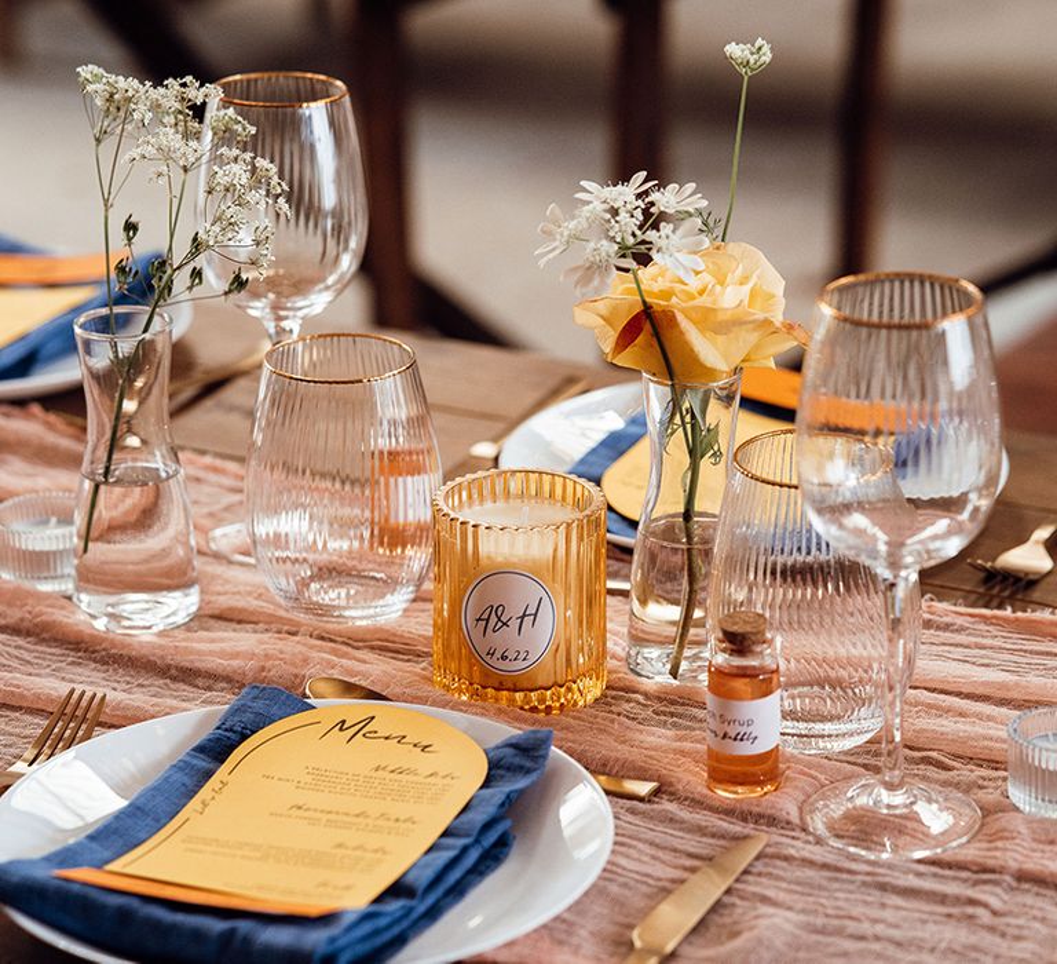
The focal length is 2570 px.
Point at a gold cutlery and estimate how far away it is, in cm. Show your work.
Position in the image: (365, 693)
Opposite edges: (310, 679), (651, 795)
Apparent size = √((651 − 310)² + (795 − 679)²) = 360 px
True size ≈ 14.9 cm
Depth = focal length × true size ÷ apparent size = 2570 × 14.9 ÷ 360 = 106.4 cm
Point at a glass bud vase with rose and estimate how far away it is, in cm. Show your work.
Position in the image: (680, 364)
Opposite edges: (675, 678), (724, 50)
Apparent size = √((724 − 675)² + (678 − 50)²) = 630 px
True size ≈ 25.3 cm
Depth = focal length × true size ÷ apparent size = 2570 × 25.3 ÷ 630 = 103.2 cm
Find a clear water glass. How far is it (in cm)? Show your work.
Position in the image: (896, 503)
Opposite edges: (888, 858), (900, 276)
Apparent size = √((900 − 888)² + (858 − 276)²) = 582 px
True size ≈ 20.7 cm
Depth = focal length × true size ÷ apparent size = 2570 × 20.7 ÷ 582 = 91.4 cm
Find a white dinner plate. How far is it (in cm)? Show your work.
Position in the image: (585, 431)
Opposite edges: (515, 431), (1006, 456)
Apparent size = √((1006 − 515)² + (456 − 431)²) = 492 px
True size ≈ 25.3 cm
Depth = focal length × true size ÷ apparent size = 2570 × 25.3 ÷ 492 = 132.2 cm
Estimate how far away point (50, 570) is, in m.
1.193
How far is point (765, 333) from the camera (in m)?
1.025
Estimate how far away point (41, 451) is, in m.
1.342
